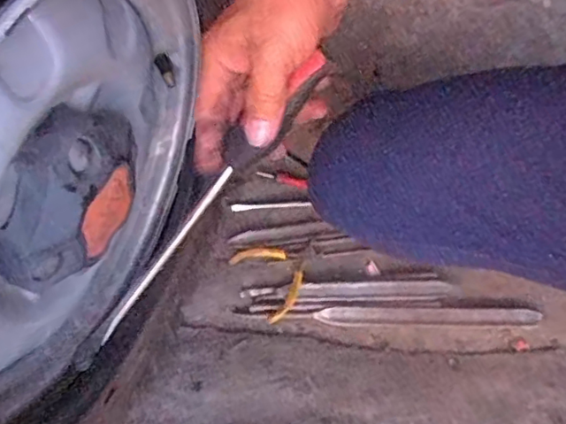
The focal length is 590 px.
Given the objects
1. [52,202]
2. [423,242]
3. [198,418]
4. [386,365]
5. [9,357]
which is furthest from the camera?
[386,365]

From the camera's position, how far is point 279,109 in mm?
351

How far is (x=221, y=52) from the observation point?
0.347 metres

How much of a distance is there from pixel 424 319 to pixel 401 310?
25mm

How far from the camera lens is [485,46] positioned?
0.783 metres

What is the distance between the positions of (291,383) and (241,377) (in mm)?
49

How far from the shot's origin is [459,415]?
57.9cm

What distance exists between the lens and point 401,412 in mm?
574

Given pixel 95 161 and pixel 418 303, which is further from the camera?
pixel 418 303

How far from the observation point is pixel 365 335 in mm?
632

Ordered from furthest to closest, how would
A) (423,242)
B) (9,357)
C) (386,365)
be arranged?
(386,365), (423,242), (9,357)

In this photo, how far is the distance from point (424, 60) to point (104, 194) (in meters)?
0.546

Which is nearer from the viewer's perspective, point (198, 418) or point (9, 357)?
point (9, 357)

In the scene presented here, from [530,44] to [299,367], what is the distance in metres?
0.504

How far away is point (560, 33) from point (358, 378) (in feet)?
1.689

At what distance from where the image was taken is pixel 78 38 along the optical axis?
318 millimetres

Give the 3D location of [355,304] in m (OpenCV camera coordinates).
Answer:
(0.075, 0.098, 0.639)

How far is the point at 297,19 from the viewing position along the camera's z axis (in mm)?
333

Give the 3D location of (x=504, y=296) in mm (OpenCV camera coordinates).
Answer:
(230, 88, 654)

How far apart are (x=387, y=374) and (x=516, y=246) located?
0.213 meters

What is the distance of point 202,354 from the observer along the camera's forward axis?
60.7 centimetres

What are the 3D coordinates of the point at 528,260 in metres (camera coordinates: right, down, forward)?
(0.178, 0.035, 0.456)
